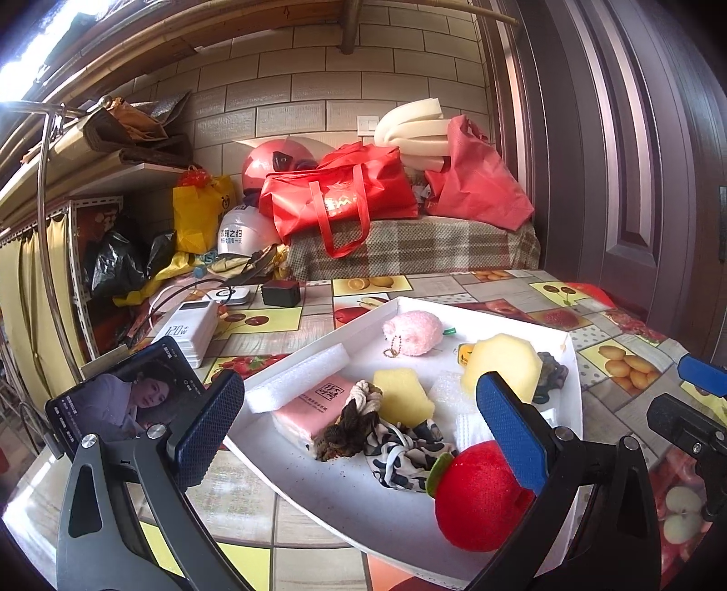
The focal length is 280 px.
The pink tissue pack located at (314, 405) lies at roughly 0.20 m from the camera.
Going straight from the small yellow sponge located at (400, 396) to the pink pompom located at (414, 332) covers 0.10 m.
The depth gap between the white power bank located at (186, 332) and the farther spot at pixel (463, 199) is 0.39 m.
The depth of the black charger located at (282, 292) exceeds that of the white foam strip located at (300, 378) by 0.28 m.
